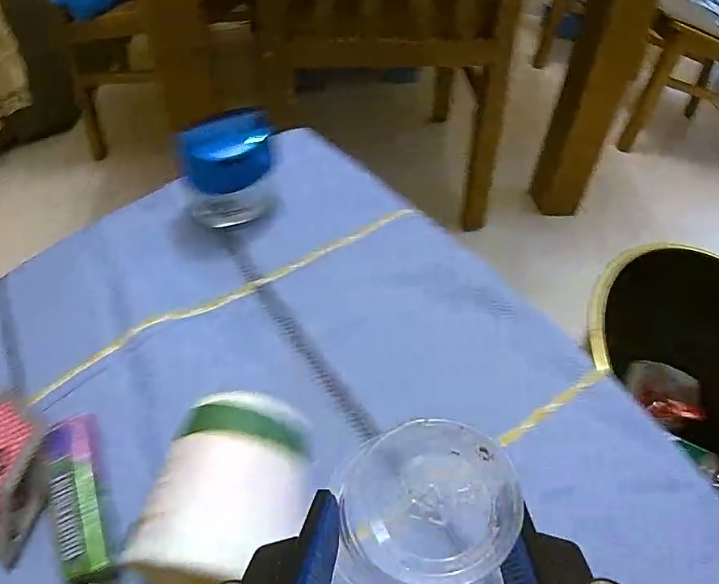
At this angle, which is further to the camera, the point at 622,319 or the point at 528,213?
the point at 528,213

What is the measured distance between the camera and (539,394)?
0.239 m

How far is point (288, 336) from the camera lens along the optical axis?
268 mm

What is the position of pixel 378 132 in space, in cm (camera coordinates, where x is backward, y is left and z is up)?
(-122.7, -4.0, 41.1)

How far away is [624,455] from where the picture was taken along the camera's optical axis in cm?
21.5

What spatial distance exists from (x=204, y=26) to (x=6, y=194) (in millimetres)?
926

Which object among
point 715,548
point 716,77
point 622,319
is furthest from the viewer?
point 716,77

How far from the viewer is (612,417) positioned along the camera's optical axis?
229 mm

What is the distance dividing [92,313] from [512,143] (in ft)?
3.797

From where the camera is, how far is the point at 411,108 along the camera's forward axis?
1307 millimetres

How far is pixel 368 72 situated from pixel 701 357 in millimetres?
1331

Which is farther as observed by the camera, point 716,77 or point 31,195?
point 716,77

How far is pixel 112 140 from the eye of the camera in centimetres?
125.8

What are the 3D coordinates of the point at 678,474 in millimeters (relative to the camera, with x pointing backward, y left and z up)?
(-205, -166, -90)

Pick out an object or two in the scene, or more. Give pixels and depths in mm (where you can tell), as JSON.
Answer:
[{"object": "blue tablecloth", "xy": [330, 323], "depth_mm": 273}, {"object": "clear round plastic cup", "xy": [431, 509]}]

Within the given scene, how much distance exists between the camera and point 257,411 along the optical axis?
180mm

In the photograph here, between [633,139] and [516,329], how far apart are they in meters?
1.238

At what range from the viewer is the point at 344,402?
24.1cm
